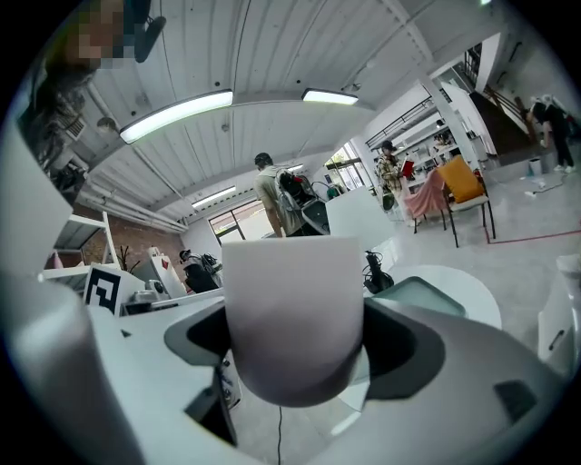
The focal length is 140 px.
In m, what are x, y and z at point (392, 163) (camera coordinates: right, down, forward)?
(1.657, -1.159, 1.904)

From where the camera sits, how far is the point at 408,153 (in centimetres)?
224.5

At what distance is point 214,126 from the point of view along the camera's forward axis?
5.320 feet

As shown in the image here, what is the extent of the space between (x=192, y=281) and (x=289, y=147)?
11.805 ft

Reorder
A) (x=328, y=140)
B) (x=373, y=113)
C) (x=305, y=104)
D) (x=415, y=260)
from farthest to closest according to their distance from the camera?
(x=328, y=140) > (x=373, y=113) > (x=305, y=104) > (x=415, y=260)

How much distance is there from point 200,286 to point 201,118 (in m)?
2.31

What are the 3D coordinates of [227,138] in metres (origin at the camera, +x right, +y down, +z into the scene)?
(-1.194, -1.657, 2.013)

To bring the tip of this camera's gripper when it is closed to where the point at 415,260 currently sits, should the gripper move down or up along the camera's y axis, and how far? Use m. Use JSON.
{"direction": "down", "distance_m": 0.282}

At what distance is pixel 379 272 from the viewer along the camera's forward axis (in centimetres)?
42.8

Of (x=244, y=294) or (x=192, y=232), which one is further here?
(x=192, y=232)

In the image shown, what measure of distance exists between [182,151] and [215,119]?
774mm

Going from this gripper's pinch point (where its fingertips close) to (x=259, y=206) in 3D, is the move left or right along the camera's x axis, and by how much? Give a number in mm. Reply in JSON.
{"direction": "left", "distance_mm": 1288}

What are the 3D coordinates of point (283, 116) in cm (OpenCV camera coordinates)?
(-20.8, -213.5, 209.9)

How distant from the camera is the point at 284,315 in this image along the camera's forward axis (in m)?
0.07

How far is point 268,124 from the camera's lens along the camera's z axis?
2164mm

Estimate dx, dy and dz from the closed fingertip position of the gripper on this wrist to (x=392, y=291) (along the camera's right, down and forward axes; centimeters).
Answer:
(32.9, 14.5, 27.0)

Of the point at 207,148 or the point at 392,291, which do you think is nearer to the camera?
the point at 392,291

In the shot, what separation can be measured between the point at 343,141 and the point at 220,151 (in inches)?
144.02

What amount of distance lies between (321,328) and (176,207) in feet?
14.73

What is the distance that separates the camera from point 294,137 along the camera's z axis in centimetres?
293.9

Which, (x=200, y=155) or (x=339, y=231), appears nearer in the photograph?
(x=339, y=231)

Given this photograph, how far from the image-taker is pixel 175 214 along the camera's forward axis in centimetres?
337.1

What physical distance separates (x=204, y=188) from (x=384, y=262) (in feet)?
12.52

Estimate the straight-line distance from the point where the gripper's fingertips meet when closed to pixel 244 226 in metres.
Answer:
4.96

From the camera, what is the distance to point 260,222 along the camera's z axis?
15.985ft

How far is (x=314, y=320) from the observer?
6.9cm

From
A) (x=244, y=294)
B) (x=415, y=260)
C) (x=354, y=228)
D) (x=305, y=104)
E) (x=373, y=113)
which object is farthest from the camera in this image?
(x=373, y=113)
